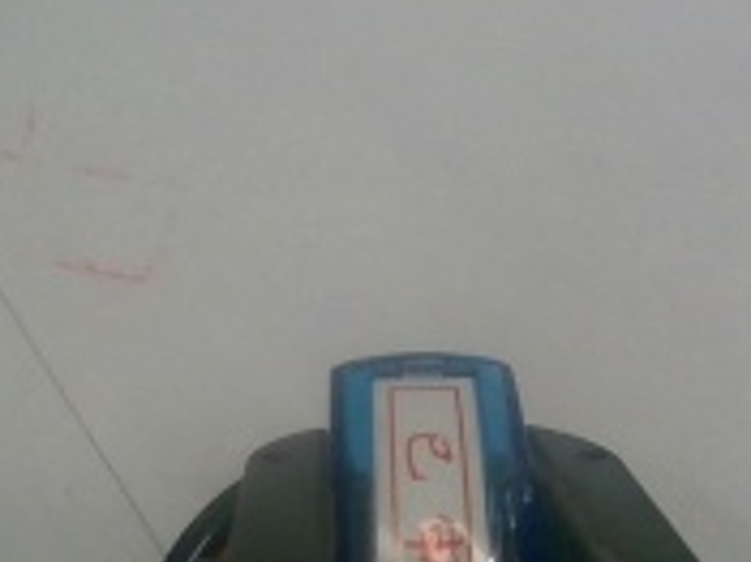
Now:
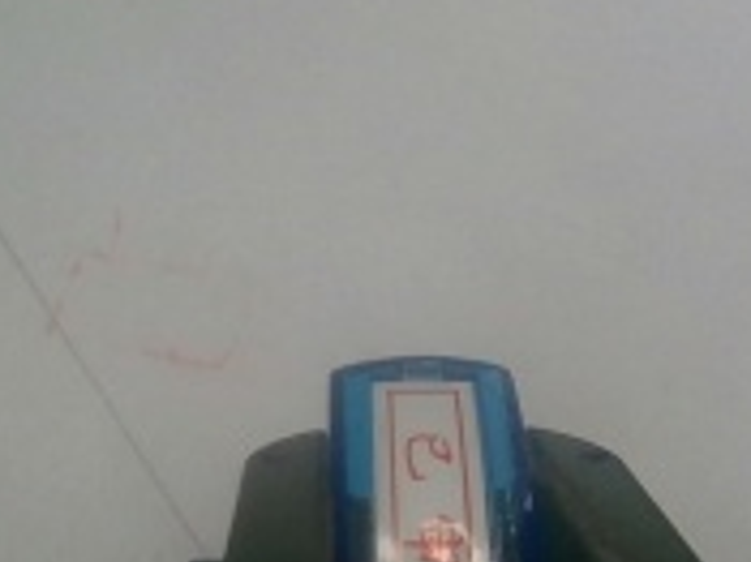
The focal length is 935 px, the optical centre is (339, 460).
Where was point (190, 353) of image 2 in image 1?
[110, 266]
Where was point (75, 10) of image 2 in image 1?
out of view
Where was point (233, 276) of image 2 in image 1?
[159, 180]
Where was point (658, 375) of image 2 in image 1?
[623, 292]
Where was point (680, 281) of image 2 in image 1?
[649, 188]
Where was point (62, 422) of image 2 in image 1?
out of view
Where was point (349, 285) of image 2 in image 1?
[287, 190]
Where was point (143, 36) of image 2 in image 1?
out of view
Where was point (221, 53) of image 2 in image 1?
out of view
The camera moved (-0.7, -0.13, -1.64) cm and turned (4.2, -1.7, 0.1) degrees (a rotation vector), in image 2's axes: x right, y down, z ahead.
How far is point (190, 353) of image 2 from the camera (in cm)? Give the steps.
In image 1: (110, 266)
Lens distortion: small
Corrected for the turn = (110, 266) rotated by (-4.2, 1.7, -0.1) degrees = (142, 338)
Disparity in x = 142 - 190 = -48 px
Pixels from centre = 142 - 339 = -197 px
Depth = (focal length · move right - pixels from centre · move ahead) / disparity = (935 · (-0.7) - (-197) · (-1.64)) / (-48) = (-654.5 - 323.08) / (-48) = -977.58 / (-48) = 20.4 cm
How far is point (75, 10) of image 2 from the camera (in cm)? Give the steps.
In image 1: out of view, so can't triangulate
Depth by eye ≈ 25.3 cm
